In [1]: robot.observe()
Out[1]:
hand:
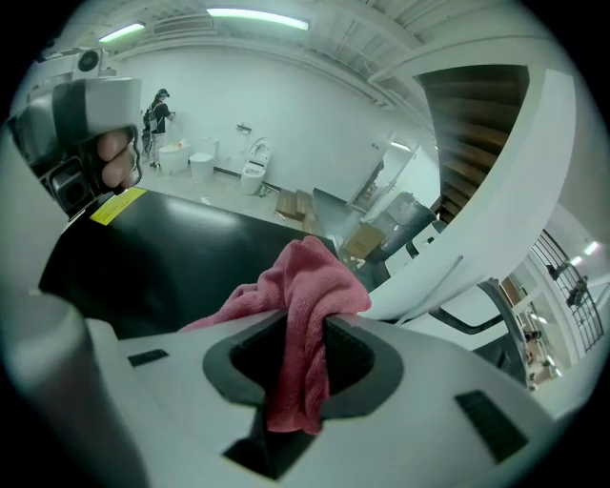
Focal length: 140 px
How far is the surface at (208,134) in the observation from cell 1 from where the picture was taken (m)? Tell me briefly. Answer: 2.26 metres, roughly.
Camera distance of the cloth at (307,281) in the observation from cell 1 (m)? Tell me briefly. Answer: Around 0.11 metres.
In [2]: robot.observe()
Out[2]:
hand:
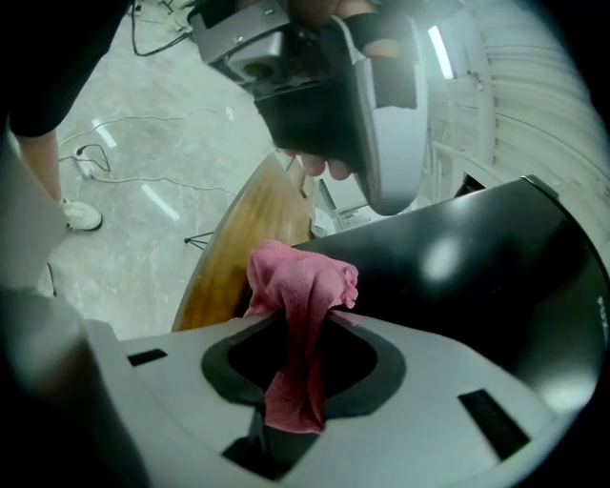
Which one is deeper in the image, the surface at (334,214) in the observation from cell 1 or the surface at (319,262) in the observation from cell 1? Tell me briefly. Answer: It would be the surface at (334,214) in the observation from cell 1.
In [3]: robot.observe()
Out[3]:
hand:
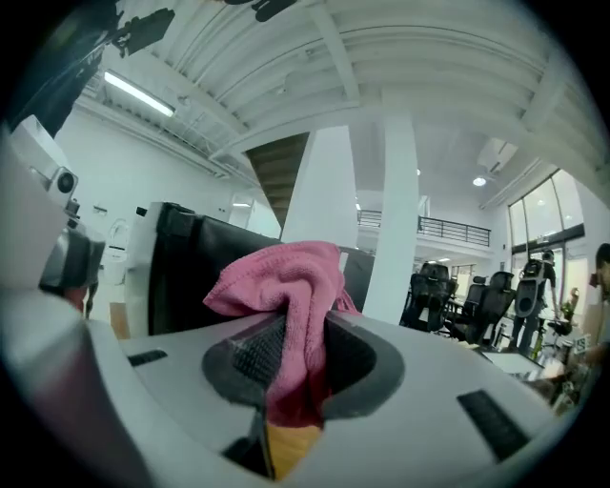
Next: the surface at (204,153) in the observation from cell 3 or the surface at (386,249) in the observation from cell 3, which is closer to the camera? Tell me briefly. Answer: Going with the surface at (386,249) in the observation from cell 3.
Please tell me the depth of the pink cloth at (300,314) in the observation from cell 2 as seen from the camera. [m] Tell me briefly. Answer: Its depth is about 0.09 metres.
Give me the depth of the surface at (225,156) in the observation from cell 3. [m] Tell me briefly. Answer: Its depth is about 2.46 metres.
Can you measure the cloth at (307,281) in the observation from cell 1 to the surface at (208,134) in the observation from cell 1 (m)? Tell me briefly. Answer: Best guess: 3.66 metres.
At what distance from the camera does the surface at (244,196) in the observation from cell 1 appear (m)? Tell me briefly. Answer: Maybe 2.56 metres.
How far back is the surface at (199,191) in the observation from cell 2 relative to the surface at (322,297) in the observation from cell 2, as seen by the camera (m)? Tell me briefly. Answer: Close to 0.83 metres.
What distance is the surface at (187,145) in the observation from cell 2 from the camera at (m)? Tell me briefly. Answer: The surface at (187,145) in the observation from cell 2 sits about 0.85 metres away.
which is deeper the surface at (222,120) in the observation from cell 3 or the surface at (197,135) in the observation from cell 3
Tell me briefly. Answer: The surface at (197,135) in the observation from cell 3.
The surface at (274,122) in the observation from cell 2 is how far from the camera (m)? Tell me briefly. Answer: 0.07 metres, roughly.
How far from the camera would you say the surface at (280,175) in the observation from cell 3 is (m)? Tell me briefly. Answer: 2.52 metres.
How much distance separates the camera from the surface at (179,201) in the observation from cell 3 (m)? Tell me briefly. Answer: Close to 2.48 metres.
